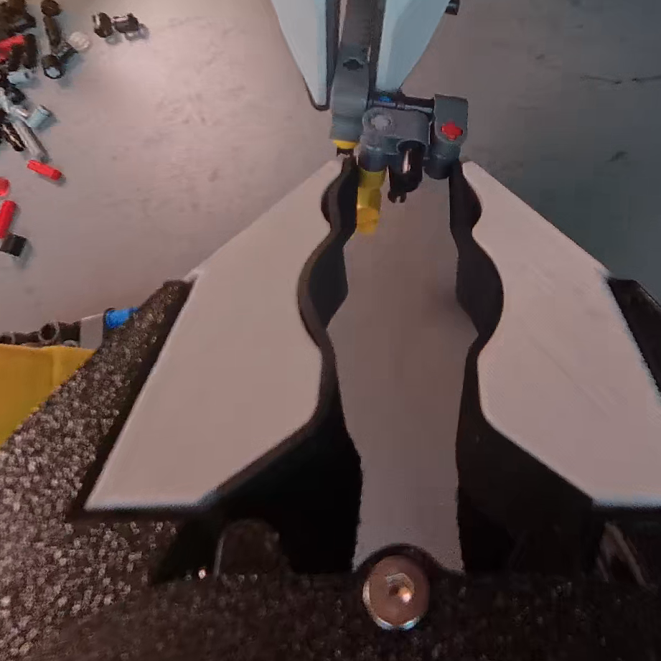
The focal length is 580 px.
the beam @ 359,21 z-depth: 5 inches
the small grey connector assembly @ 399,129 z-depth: 5 inches
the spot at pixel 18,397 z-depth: 6 inches
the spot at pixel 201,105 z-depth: 9 inches
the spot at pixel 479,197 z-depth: 4 inches
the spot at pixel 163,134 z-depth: 9 inches
